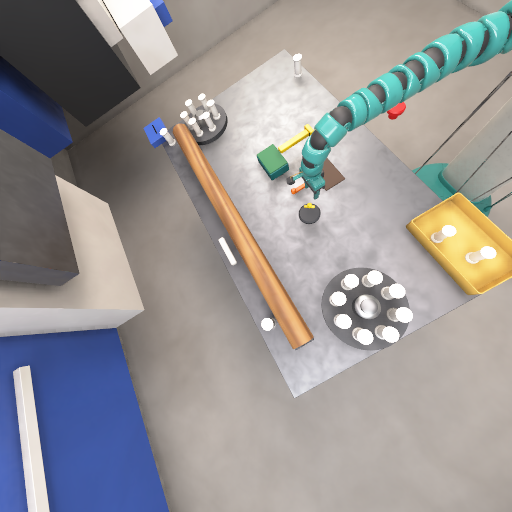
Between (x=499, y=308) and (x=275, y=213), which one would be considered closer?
(x=275, y=213)

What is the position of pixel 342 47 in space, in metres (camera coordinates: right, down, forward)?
(0.823, -1.984, 2.067)

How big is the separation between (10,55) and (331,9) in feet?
9.03

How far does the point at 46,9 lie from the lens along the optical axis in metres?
1.04

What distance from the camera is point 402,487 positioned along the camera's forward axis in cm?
121.3

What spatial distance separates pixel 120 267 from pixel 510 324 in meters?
2.20

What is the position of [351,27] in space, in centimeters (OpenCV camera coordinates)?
(92.4, -221.0, 210.2)

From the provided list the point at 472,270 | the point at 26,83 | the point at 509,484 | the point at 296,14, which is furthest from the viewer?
the point at 296,14

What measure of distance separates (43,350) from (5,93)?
141.8cm

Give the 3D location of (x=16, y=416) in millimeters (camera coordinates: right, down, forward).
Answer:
(-662, 444, 601)

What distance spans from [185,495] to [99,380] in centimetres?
126.8

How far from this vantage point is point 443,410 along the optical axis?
125.3 cm

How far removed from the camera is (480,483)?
114.6cm

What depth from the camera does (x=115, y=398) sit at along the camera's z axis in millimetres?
868

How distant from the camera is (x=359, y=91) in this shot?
2.015 feet

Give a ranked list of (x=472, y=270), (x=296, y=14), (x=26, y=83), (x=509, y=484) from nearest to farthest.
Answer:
(x=472, y=270) → (x=509, y=484) → (x=26, y=83) → (x=296, y=14)

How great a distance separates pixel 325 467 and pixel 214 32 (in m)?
4.00

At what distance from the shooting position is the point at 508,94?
160.5 centimetres

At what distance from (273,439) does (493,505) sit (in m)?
1.15

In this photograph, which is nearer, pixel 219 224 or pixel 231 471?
pixel 219 224

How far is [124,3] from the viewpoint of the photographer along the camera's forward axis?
4.255ft

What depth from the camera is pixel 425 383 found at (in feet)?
4.27

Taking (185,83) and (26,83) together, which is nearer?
(26,83)
